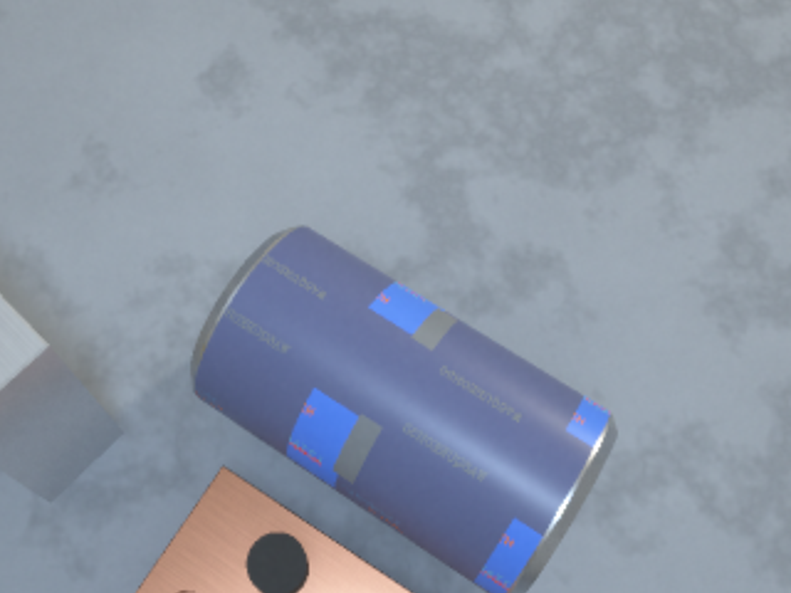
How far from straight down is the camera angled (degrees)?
Approx. 20°
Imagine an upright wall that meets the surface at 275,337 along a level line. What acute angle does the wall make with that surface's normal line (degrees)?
Approx. 18°
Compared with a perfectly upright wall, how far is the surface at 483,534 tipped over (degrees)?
Approx. 43°
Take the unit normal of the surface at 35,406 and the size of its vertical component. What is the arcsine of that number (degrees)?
Approx. 0°
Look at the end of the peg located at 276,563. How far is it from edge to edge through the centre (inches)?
Approx. 0.7 inches
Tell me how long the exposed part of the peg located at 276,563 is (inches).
Approx. 0.6 inches
